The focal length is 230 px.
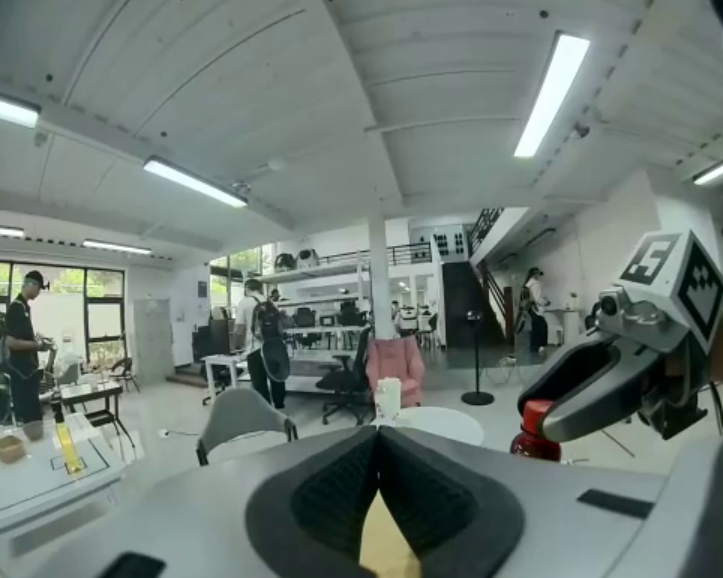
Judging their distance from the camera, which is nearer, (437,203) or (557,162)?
(557,162)

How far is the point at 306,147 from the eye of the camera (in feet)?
6.953

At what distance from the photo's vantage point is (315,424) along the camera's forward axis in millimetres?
2247

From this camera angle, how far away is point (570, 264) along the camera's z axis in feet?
11.115

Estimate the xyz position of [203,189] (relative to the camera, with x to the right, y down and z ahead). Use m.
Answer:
(-1.570, -1.010, 1.964)

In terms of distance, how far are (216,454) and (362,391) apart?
160.6 centimetres

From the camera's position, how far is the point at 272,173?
8.132 ft

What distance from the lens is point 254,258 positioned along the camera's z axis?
541.9cm

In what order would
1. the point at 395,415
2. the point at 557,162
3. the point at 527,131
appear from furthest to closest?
the point at 557,162 → the point at 527,131 → the point at 395,415

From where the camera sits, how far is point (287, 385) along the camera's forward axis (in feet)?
10.744

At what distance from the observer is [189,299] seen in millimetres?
4646

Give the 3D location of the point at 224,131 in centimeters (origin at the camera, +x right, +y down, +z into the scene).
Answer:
(-124.4, -144.7, 171.2)

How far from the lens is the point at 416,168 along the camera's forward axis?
2554mm

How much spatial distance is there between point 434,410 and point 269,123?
250.4 cm

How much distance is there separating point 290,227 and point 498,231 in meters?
4.174

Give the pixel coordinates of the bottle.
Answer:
(536, 433)

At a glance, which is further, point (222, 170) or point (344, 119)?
point (222, 170)

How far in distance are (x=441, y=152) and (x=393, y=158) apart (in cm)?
52.7
